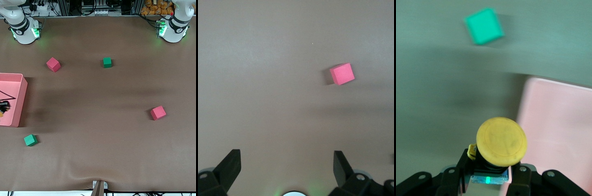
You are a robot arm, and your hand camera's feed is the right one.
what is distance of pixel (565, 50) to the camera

~12.3 inches

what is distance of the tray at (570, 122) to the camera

~14.0 inches

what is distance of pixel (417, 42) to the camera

~13.6 inches

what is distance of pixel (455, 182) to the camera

~4.0 inches

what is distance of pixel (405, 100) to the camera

~15.4 inches

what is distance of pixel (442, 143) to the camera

~16.4 inches

